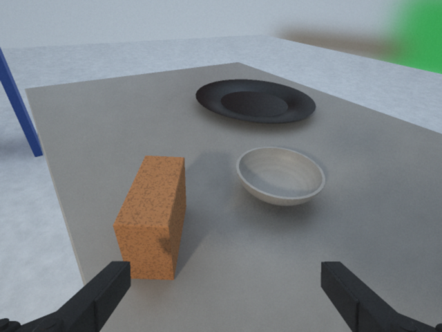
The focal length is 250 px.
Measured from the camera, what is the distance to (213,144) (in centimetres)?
36.4

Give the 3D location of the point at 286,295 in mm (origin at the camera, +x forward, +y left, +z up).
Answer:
(187, -49, -97)

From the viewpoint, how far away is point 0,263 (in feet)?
2.767

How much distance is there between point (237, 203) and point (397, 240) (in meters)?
0.156

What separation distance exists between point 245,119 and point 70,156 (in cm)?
25.7

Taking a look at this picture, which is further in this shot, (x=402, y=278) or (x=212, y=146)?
(x=212, y=146)

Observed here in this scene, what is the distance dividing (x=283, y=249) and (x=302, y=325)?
61 mm

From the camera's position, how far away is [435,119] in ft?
6.938

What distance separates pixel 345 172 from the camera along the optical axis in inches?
12.73

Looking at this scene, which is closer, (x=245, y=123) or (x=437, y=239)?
(x=437, y=239)

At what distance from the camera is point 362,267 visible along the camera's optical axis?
21.0cm

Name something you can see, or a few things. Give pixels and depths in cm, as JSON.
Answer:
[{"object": "box", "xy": [153, 219], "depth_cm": 16.1}, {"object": "bowl", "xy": [280, 175], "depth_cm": 30.3}, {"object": "plate", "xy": [256, 101], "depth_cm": 50.6}]

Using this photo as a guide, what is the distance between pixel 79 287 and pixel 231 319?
0.823m

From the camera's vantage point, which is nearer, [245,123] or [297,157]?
[297,157]

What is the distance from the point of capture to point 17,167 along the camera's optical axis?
127.7cm

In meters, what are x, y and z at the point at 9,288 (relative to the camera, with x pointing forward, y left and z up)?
(0.778, 0.662, -0.385)

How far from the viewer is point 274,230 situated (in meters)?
0.238

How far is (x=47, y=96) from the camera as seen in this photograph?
478mm
